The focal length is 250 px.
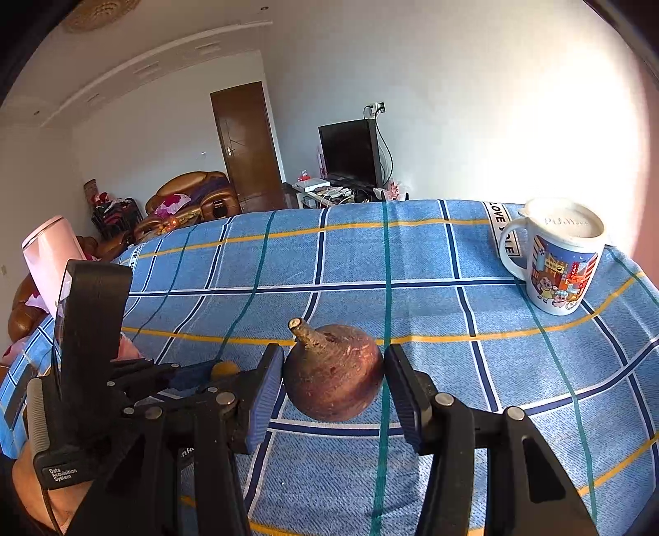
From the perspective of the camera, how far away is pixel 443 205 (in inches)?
11.37

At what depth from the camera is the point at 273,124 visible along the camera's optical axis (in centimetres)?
362.7

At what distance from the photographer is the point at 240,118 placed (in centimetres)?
336.7

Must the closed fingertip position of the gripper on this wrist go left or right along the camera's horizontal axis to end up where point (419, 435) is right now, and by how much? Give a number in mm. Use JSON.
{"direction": "right", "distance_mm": 26}

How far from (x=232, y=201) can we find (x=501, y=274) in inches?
130.95

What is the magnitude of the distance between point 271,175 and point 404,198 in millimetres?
3468

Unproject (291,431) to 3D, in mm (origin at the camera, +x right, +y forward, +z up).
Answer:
(-28, 151, -101)

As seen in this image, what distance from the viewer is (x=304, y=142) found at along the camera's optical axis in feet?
8.875

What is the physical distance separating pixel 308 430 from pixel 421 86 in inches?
56.25

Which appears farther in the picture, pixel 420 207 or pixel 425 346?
pixel 420 207

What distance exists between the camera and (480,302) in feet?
0.726

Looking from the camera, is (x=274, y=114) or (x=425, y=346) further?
(x=274, y=114)

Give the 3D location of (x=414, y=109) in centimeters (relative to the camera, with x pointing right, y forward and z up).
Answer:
(44.1, 107.2, 93.3)

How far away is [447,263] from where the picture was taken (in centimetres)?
26.1

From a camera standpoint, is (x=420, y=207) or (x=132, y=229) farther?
(x=132, y=229)

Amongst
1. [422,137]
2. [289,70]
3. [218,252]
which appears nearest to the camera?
[218,252]

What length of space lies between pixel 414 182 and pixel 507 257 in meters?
1.296

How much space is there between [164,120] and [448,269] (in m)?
4.557

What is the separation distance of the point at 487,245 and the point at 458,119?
101.1 centimetres

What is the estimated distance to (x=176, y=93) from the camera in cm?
259.1

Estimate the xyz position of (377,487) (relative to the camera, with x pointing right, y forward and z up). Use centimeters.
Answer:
(2.6, 10.9, -11.7)

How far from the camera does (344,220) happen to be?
308 mm

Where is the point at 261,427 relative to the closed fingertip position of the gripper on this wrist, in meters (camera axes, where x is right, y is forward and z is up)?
(-0.026, -0.053, -0.014)

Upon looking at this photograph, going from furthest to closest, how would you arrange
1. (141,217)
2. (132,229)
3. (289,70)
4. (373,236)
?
(141,217)
(132,229)
(289,70)
(373,236)

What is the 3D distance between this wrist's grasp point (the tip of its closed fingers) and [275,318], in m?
0.136

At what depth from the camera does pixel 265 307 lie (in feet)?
0.883

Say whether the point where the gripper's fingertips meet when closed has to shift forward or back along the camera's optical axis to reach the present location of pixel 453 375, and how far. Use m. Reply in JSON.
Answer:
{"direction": "forward", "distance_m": 0.034}
